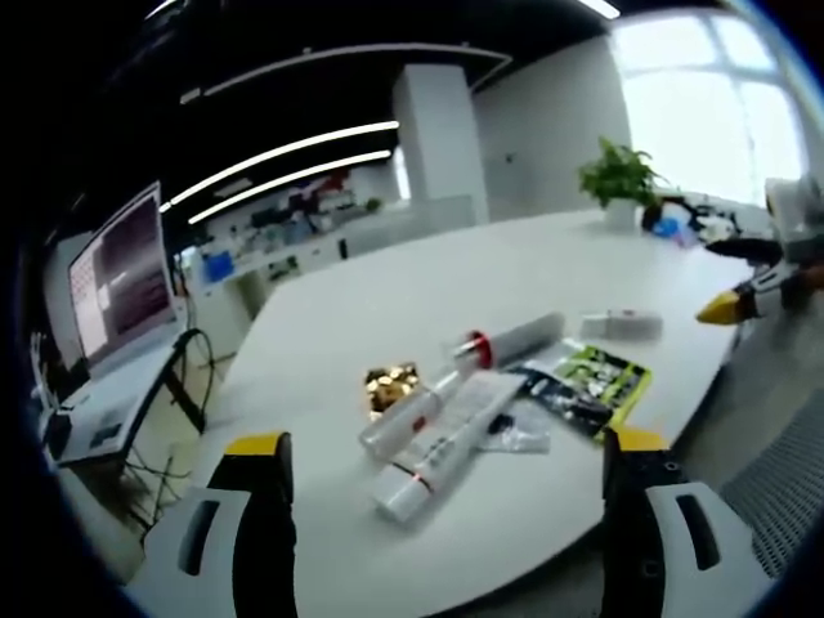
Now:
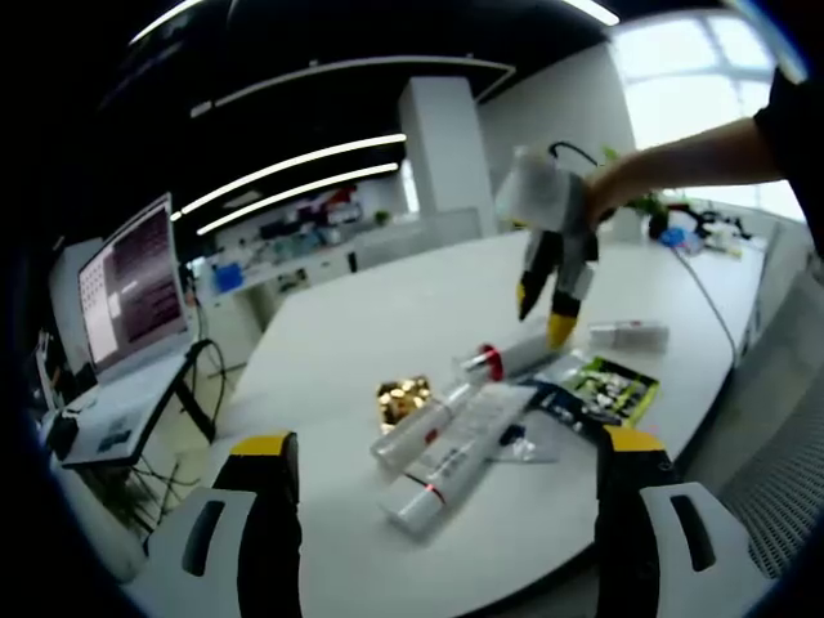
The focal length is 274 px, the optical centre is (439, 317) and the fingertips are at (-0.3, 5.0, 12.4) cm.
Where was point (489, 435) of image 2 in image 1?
[478, 424]
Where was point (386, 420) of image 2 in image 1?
[374, 407]
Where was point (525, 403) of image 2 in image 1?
[515, 391]
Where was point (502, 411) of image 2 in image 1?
[492, 399]
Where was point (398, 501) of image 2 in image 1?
[386, 491]
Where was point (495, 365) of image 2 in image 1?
[484, 352]
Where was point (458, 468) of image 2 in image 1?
[446, 457]
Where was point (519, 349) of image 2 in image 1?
[509, 336]
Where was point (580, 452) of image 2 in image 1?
[571, 442]
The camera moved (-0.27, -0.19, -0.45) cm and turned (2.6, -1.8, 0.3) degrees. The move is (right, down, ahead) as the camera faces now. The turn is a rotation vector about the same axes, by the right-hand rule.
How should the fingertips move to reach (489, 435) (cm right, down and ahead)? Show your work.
In image 1: (478, 424)
Lens distortion: small
Without the rotation = (478, 424) rotated by (-2.6, 1.8, -0.3) degrees = (488, 439)
Shift in y = 439 − 435 = 4 px, too small to triangulate
Depth ≈ 21.7 cm
Right of the camera ≈ 4.4 cm
Down from the camera ≈ 10.1 cm
From the fingertips = (right, down, depth) − fingertips = (4.4, 10.1, 21.7) − (-0.3, 5.0, 12.4) = (4.7, 5.1, 9.3) cm
Would closing now pinch that exact spot? no
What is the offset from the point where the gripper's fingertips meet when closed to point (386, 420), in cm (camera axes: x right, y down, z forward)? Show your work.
In image 1: (374, 407)
Lens distortion: small
Without the rotation = (374, 407) rotated by (-2.6, 1.8, -0.3) degrees = (383, 421)
Shift in x = 383 − 386 = -3 px, too small to triangulate
Depth ≈ 27.7 cm
Right of the camera ≈ -5.6 cm
Down from the camera ≈ 11.1 cm
From the fingertips = (right, down, depth) − fingertips = (-5.6, 11.1, 27.7) − (-0.3, 5.0, 12.4) = (-5.3, 6.1, 15.3) cm
Would closing now pinch that exact spot? no
